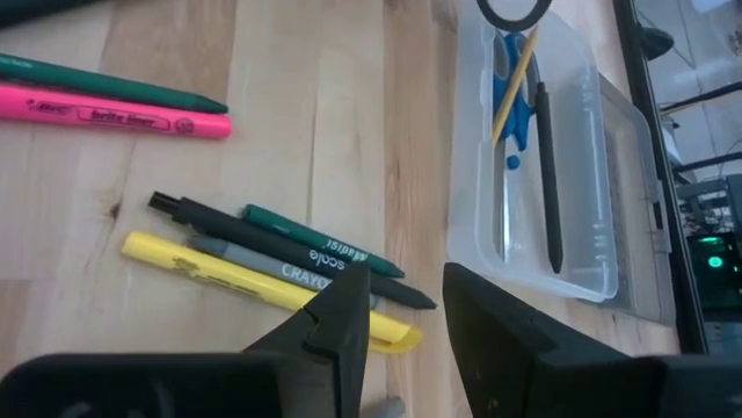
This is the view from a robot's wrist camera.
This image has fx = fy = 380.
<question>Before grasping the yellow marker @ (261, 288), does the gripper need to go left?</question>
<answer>yes</answer>
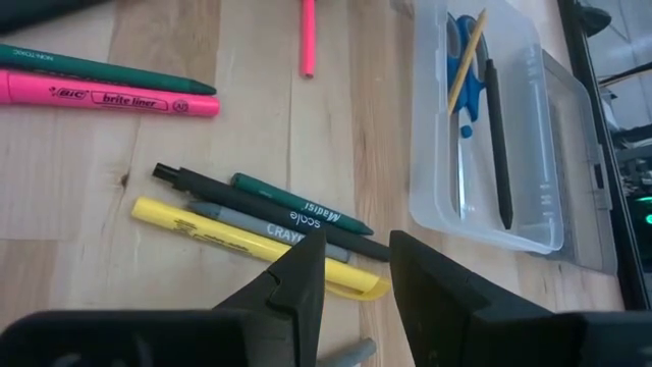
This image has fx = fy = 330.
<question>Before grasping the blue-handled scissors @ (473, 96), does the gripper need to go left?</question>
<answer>no</answer>
